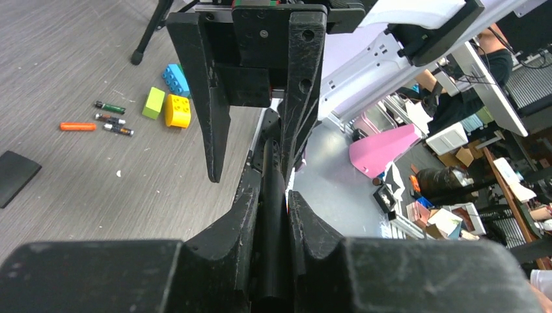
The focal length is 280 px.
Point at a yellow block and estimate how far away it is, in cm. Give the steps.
Pixel: (177, 109)
Endpoints: (176, 125), (179, 96)
Apparent span = √((179 − 176)² + (125 − 96)²) = 29 px
Physical span ≈ 5.4 cm
Depth = focal length × physical span ÷ apparent span = 280 × 5.4 ÷ 29 = 52.1 cm
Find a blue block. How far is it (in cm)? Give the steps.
Pixel: (173, 76)
Endpoints: (168, 65), (183, 96)
Apparent span = √((183 − 168)² + (96 − 65)²) = 34 px
Physical span ≈ 6.7 cm
Depth = focal length × physical span ÷ apparent span = 280 × 6.7 ÷ 34 = 55.2 cm
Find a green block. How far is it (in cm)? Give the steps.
Pixel: (154, 104)
Endpoints: (149, 117), (159, 89)
Apparent span = √((159 − 149)² + (117 − 89)²) = 30 px
Physical span ≈ 5.5 cm
Depth = focal length × physical span ÷ apparent span = 280 × 5.5 ÷ 30 = 51.3 cm
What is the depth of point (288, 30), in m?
0.18
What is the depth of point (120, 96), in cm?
48.2
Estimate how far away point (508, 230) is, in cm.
278.2
